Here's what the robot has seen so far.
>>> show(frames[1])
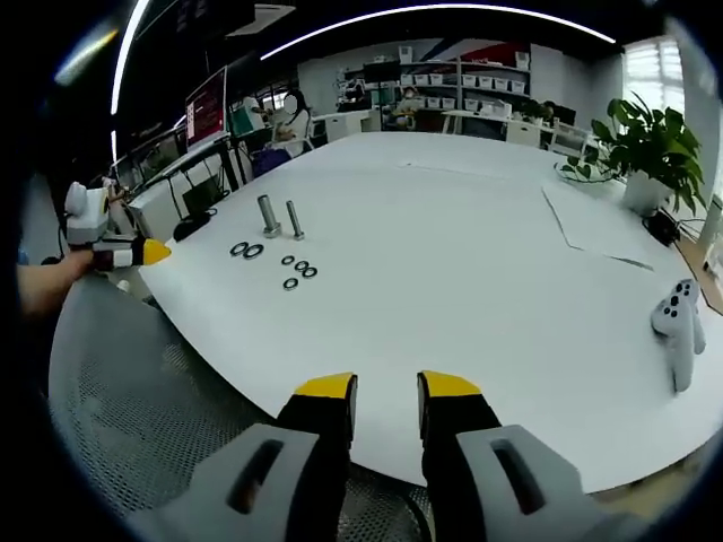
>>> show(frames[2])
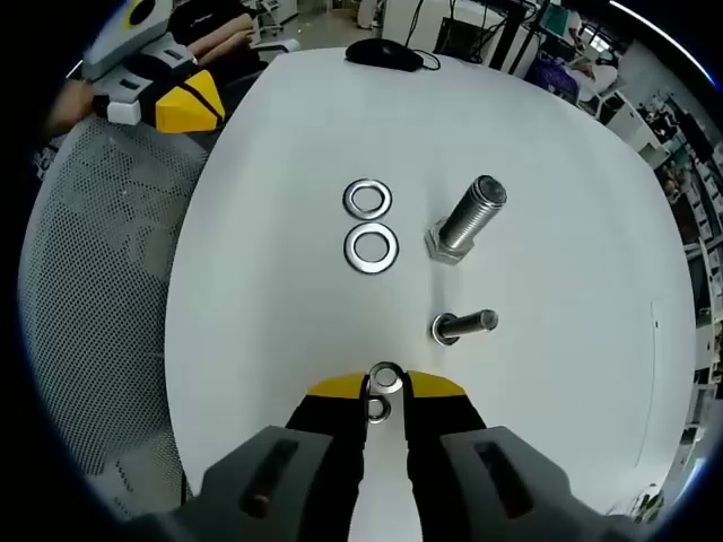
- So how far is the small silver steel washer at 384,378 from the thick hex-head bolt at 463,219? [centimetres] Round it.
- About 10 cm, straight-line.
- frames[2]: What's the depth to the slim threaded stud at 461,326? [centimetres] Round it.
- Roughly 11 cm.
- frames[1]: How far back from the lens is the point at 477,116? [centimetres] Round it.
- Somewhere near 230 cm.
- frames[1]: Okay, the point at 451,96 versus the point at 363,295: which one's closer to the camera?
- Closer: the point at 363,295
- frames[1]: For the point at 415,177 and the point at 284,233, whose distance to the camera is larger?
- the point at 415,177
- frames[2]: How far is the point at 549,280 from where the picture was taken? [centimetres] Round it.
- Close to 16 cm.
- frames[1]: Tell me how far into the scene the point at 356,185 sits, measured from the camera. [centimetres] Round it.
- Maybe 49 cm.
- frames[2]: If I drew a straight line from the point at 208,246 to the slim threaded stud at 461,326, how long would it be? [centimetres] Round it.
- ~18 cm
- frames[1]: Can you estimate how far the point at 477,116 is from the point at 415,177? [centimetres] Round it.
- It's about 271 cm.
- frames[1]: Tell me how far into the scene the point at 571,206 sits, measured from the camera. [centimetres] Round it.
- Around 37 cm.
